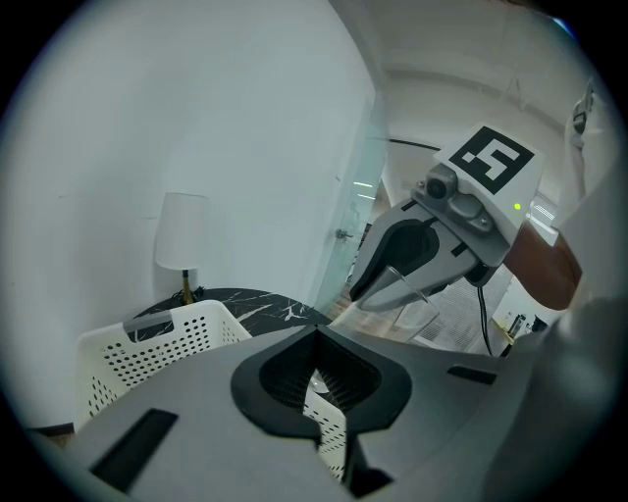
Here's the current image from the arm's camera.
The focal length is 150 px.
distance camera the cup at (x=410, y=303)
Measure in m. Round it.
The distance from the camera to the cup at (x=410, y=303) is 0.10 meters.
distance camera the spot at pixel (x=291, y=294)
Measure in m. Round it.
The distance from the camera to the spot at pixel (x=291, y=294) is 1.06 meters.
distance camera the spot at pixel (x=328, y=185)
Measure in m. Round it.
The distance from the camera to the spot at pixel (x=328, y=185) is 0.95 meters.
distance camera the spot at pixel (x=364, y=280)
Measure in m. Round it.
The distance from the camera to the spot at pixel (x=364, y=280) is 0.13 meters.
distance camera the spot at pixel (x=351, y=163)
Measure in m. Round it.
The distance from the camera to the spot at pixel (x=351, y=163) is 1.09 meters.
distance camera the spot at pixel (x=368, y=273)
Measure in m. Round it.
The distance from the camera to the spot at pixel (x=368, y=273) is 0.13 meters.
